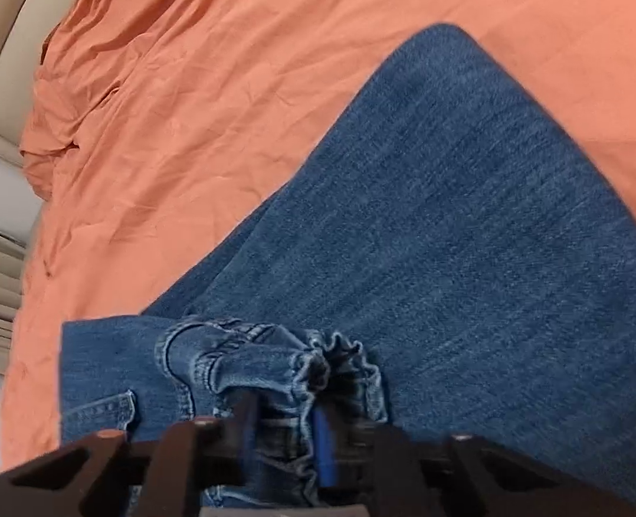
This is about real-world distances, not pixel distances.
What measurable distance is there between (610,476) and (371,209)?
136 mm

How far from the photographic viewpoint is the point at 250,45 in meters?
0.361

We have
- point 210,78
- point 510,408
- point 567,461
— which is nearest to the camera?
point 567,461

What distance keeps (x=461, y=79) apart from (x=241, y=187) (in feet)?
0.549

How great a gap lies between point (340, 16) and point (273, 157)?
11.6cm

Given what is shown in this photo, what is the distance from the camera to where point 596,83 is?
142 millimetres

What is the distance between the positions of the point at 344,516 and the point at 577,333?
101 millimetres

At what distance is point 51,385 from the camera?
1.523 ft

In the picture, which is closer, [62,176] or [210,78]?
[210,78]

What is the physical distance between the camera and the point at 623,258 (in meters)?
0.112

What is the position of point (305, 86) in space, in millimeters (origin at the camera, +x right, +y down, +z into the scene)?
(-7, -113, 273)

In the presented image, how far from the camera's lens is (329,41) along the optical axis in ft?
0.896

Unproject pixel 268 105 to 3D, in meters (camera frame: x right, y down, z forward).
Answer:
(-0.034, -0.109, 0.299)

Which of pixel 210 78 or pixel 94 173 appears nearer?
pixel 210 78

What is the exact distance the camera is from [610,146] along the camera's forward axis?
0.431 ft

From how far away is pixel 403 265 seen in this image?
0.556 feet

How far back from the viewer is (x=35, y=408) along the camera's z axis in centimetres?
49.1

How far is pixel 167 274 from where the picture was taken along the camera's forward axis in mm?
323

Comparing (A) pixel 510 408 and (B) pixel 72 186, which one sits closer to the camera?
(A) pixel 510 408

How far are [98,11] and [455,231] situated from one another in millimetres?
938

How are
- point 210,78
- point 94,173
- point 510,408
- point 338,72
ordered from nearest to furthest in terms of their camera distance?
point 510,408 → point 338,72 → point 210,78 → point 94,173

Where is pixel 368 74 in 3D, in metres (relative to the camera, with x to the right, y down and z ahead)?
(0.029, -0.104, 0.231)

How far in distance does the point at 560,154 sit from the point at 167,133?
1.300 feet
